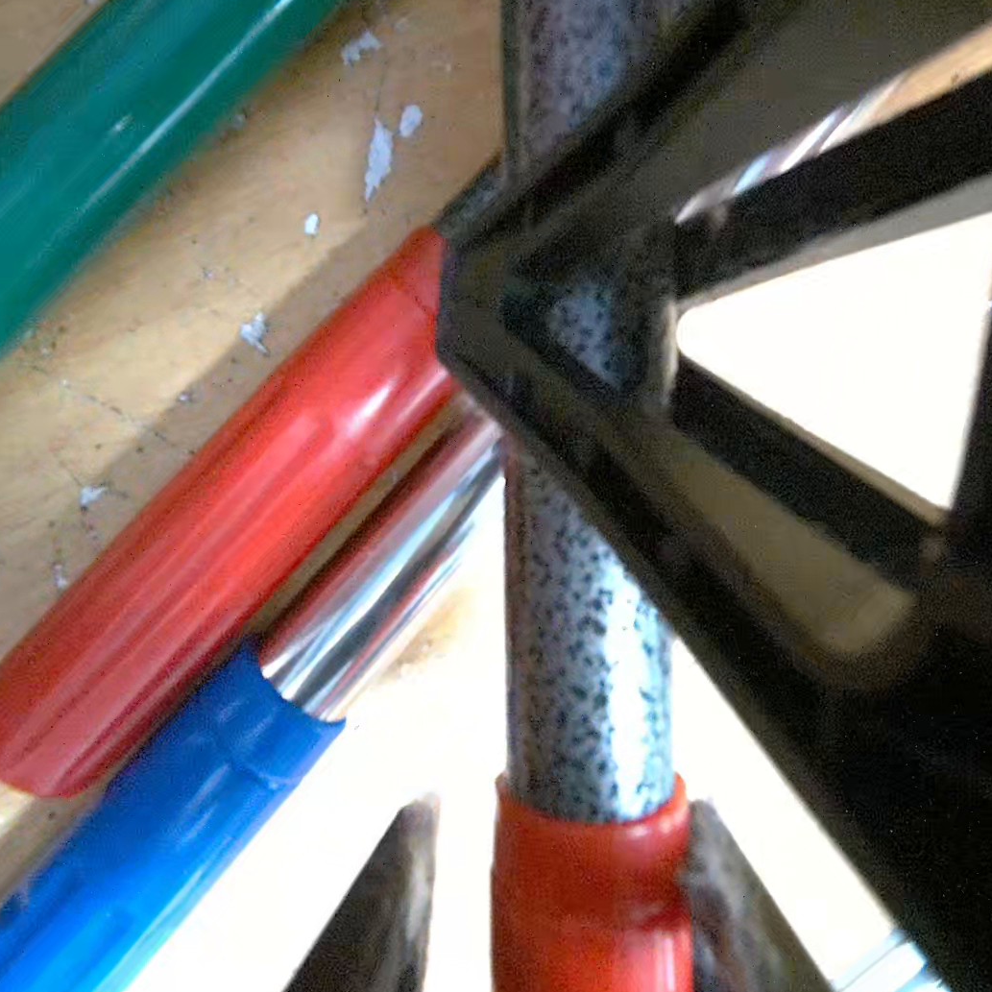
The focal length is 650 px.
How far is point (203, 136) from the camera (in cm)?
11.0
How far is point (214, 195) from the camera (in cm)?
12.6
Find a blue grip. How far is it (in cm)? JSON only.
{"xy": [87, 919], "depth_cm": 11.3}
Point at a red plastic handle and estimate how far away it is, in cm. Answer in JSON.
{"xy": [93, 679], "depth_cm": 10.9}
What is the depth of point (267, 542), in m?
0.113
